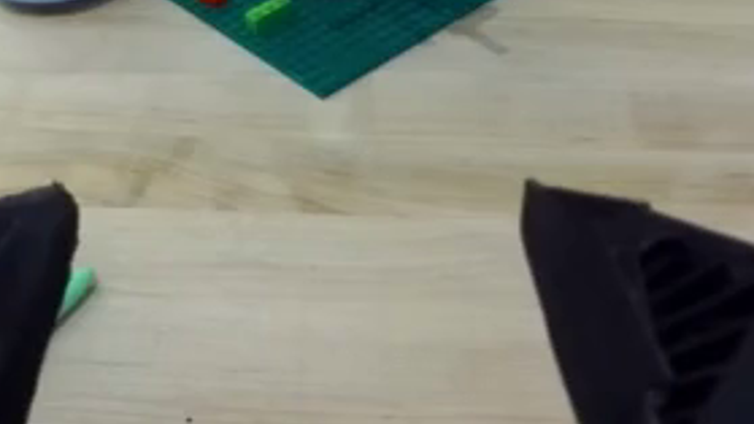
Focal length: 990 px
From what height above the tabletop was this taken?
Around 286 mm
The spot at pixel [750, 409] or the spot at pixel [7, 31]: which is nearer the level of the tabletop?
The spot at pixel [7, 31]
